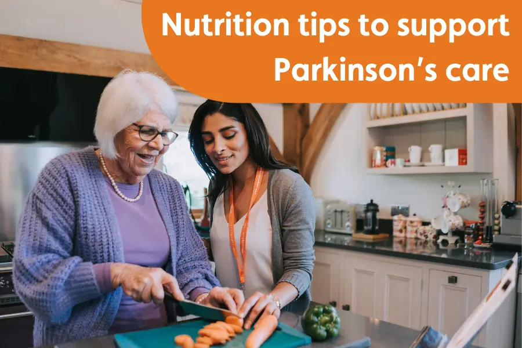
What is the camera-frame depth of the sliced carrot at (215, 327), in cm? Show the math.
Opposite edges: (203, 327), (227, 331)
True size parallel to the image plane: about 5.9 cm
Size in pixels = sqrt((227 - 203)^2 + (331 - 327)^2) = 24 px
Focal length: about 470 px
Depth = focal length * true size / size in pixels = 470 * 5.9 / 24 = 115.5 cm
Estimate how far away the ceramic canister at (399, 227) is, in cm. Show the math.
Opposite edges: (399, 214), (399, 237)
True size parallel to the image plane: about 17.4 cm
Size in pixels = 237 - 214 = 23 px
Depth = focal length * true size / size in pixels = 470 * 17.4 / 23 = 355.6 cm
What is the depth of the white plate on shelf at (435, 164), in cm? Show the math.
Opposite edges: (423, 164), (444, 164)
True size parallel to the image plane: about 14.1 cm
Size in pixels = 444 - 423 = 21 px
Depth = focal length * true size / size in pixels = 470 * 14.1 / 21 = 315.6 cm
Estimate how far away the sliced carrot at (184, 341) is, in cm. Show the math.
Opposite edges: (174, 341), (193, 341)
True size parallel to the image plane: about 4.4 cm
Size in pixels = 193 - 174 = 19 px
Depth = focal length * true size / size in pixels = 470 * 4.4 / 19 = 108.8 cm
